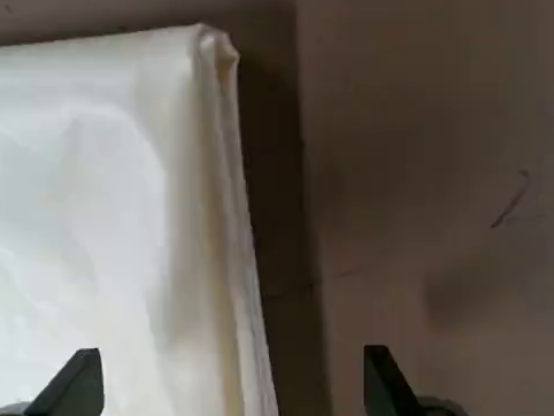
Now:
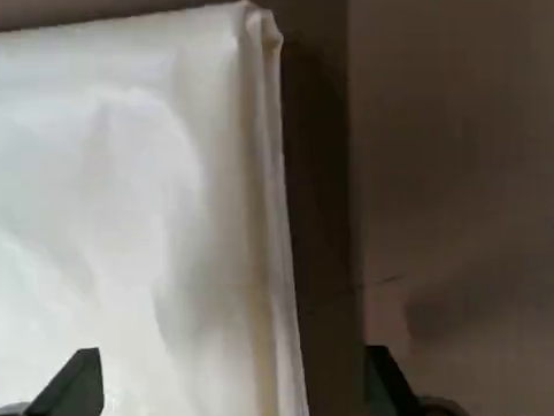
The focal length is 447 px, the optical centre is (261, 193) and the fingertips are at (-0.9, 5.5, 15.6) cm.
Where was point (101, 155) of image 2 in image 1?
[76, 163]
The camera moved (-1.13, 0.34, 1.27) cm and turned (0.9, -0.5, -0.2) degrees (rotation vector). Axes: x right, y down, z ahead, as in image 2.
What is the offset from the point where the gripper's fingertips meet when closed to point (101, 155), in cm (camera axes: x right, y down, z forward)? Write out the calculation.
In image 1: (76, 163)
Lens distortion: small
Corrected for the turn = (76, 163) rotated by (-0.9, 0.5, 0.2) degrees = (81, 170)
Parallax in x = 81 - 101 = -20 px
Pixels from centre = 81 - 261 = -180 px
Depth = (focal length · move right - pixels from centre · move ahead) / parallax = (447 · (-1.13) - (-180) · 1.27) / (-20) = (-505.11 - (-228.6)) / (-20) = -276.51 / (-20) = 13.8 cm
Right of the camera = (x - centre x) · depth / focal length = (101 - 261) · 13.8 / 447 = -4.9 cm
Down from the camera = (y - centre y) · depth / focal length = (155 - 193) · 13.8 / 447 = -1.2 cm
From the fingertips = (right, down, depth) - fingertips = (-4.9, -1.2, 13.8) - (-0.9, 5.5, 15.6) = (-4.0, -6.7, -1.8) cm
Between the fingers? no
